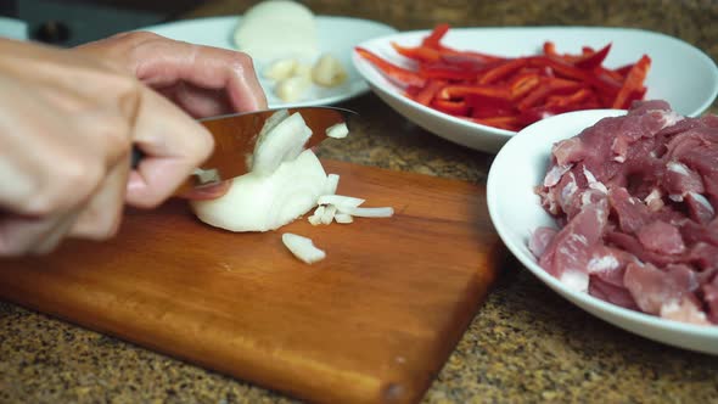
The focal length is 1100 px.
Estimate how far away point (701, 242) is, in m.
0.562
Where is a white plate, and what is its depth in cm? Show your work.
Position in the image: (329, 43)
Edge pixels: (144, 28), (392, 33)
Apparent size = √((392 − 144)² + (33 − 28)²) = 248 px
True size ≈ 20.9 cm
Depth = focal length × true size / apparent size = 1100 × 20.9 / 248 = 92.7 cm
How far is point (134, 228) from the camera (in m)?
0.642
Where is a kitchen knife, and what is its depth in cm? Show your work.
Position in the image: (246, 139)
Edge pixels: (134, 166), (348, 110)
Apparent size = √((348 − 134)² + (166 − 110)²) = 221 px
True size ≈ 12.4 cm
Depth = focal length × true size / apparent size = 1100 × 12.4 / 221 = 61.7 cm
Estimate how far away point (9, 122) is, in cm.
47.3
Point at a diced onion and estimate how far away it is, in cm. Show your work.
Position in the image: (267, 197)
Edge pixels: (202, 220), (325, 175)
Apparent size = √((325 − 202)² + (220 − 175)²) = 131 px
True size ≈ 7.5 cm
Depth = focal length × true size / apparent size = 1100 × 7.5 / 131 = 63.0 cm
